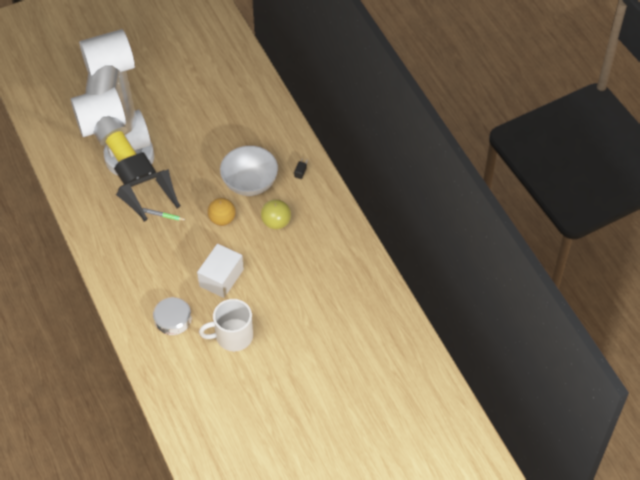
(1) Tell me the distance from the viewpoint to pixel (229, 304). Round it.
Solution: Looks like 300 centimetres.
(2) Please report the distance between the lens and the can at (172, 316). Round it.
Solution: The camera is 302 centimetres from the can at (172, 316).
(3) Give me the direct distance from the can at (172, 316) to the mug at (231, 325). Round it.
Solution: Estimated: 14 centimetres.
